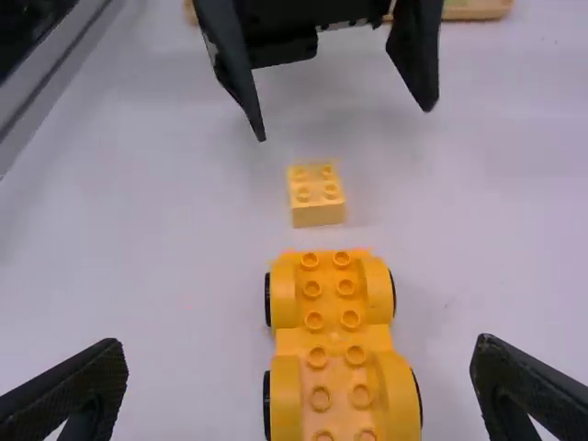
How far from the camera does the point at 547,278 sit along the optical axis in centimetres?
20.0

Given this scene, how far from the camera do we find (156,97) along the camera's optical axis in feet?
1.057

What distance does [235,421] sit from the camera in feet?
0.523

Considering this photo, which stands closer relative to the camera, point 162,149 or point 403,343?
point 403,343

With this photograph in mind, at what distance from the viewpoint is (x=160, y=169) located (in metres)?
0.263

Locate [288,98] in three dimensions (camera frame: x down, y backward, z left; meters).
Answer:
(-0.111, -0.316, 0.005)

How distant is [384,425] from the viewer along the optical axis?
0.132 metres

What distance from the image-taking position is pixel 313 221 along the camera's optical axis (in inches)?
8.76

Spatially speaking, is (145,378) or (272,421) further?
(145,378)

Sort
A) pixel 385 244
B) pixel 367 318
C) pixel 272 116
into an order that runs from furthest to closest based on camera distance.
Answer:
pixel 272 116, pixel 385 244, pixel 367 318

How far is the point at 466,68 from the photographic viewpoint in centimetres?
34.3

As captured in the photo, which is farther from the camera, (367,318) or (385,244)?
(385,244)

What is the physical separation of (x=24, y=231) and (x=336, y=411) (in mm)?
221

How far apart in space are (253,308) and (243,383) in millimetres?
39

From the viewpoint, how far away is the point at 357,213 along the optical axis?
0.233m

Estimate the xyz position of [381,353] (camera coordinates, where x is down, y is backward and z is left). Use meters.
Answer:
(0.053, -0.149, -0.036)

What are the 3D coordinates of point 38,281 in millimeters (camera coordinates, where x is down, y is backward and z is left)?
(33, -206, 148)

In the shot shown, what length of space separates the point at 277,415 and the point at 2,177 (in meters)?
0.265

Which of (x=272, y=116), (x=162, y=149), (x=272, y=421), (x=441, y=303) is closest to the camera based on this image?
(x=272, y=421)

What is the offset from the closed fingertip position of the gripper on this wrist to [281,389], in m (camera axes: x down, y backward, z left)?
(0.028, -0.042, 0.006)

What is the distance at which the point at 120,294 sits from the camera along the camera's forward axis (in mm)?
200

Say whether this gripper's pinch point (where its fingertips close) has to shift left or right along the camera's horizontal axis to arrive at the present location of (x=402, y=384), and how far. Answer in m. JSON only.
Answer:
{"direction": "right", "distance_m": 0.040}

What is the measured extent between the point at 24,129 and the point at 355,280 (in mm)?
291

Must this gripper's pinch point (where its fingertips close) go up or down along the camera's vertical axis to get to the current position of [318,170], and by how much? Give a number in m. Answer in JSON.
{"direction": "up", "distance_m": 0.069}

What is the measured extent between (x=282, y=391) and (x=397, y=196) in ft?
0.499

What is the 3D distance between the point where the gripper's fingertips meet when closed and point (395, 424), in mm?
62

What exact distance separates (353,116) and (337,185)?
0.356ft
